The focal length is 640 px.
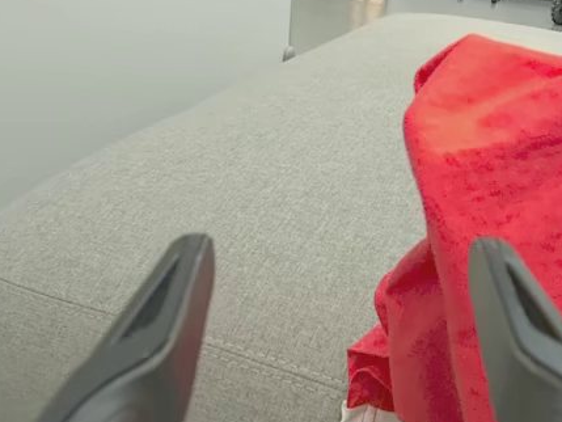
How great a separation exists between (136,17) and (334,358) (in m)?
0.745

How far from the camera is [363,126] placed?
1.917ft

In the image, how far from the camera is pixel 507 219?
0.146m

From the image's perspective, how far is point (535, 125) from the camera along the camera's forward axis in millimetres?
150

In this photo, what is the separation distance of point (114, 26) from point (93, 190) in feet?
1.663

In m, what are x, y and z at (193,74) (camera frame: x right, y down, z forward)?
(-0.150, -0.240, 1.127)

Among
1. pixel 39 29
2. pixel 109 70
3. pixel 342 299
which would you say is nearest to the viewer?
pixel 342 299

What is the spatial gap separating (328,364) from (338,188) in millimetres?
164

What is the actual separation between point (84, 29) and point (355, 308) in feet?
2.131

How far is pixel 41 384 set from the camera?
1.313 feet

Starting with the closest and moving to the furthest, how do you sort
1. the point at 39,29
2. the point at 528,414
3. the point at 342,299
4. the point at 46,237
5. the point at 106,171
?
1. the point at 528,414
2. the point at 342,299
3. the point at 46,237
4. the point at 106,171
5. the point at 39,29

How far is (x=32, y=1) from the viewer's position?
0.773 metres

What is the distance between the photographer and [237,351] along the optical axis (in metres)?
0.360

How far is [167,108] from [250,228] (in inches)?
27.44

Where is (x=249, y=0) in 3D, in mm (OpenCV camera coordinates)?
(-57, -407, 1240)

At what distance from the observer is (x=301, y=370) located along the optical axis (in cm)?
34.7

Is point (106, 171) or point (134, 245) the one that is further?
point (106, 171)

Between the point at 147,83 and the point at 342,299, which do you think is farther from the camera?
the point at 147,83

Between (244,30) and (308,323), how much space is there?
988 millimetres

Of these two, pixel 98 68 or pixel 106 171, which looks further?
pixel 98 68

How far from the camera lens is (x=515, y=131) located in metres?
0.150

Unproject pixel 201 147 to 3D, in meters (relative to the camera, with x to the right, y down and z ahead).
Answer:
(-0.065, -0.053, 0.534)

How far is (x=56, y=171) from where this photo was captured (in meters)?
0.878
